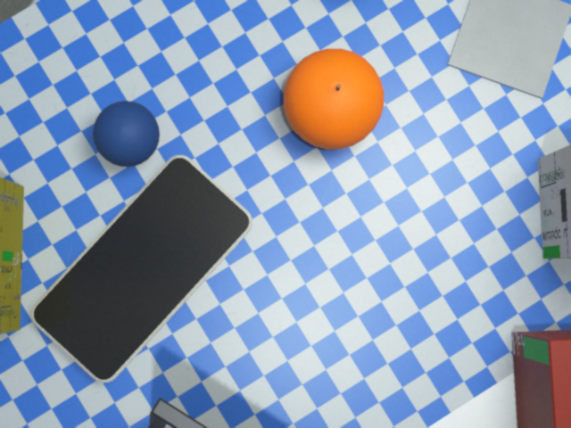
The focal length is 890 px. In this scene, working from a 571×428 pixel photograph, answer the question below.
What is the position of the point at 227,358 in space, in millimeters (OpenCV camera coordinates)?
(-39, 96, 592)

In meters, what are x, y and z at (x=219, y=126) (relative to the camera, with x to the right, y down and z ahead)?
(-0.044, -0.059, 0.604)

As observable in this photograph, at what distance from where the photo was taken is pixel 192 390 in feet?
1.94

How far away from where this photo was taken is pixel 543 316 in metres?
0.60

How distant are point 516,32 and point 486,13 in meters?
0.02

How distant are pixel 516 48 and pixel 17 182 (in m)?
0.35

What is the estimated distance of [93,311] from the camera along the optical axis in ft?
1.92

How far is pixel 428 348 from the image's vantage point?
0.60m

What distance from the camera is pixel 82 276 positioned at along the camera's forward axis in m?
0.58

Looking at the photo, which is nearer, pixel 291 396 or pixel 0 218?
pixel 0 218

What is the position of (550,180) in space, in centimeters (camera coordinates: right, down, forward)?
(17.3, -2.2, 58.3)

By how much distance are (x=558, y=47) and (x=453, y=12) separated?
2.98 inches

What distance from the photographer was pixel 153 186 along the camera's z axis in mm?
591

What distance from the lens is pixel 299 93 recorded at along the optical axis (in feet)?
1.82

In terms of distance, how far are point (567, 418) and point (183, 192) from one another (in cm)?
27.7

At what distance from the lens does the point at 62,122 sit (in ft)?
1.97

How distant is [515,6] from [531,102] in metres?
0.07

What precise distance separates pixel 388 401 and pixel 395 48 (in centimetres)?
23.9

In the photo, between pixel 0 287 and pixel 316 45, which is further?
pixel 316 45

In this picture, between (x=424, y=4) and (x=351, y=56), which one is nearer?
(x=351, y=56)

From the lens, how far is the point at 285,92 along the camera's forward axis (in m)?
0.57
